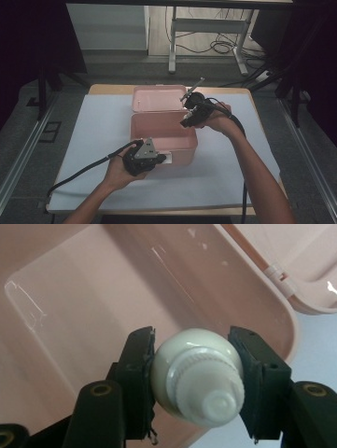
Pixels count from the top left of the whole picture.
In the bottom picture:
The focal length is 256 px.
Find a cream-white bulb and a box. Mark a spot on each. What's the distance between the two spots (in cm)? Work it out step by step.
Cream-white bulb: pixel (197, 373), depth ≈ 7.3 cm
Box: pixel (68, 280), depth ≈ 26.1 cm
Gap across the image ≈ 12.9 cm
Depth gap = 26.1 − 7.3 = 18.8 cm
Total distance = √(gap across the image² + depth gap²) = √(12.9² + 18.8²) = 22.8 cm
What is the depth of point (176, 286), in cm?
26.3
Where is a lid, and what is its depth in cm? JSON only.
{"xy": [321, 245], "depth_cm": 18.3}
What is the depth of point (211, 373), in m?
0.072
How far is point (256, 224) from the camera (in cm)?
18.1
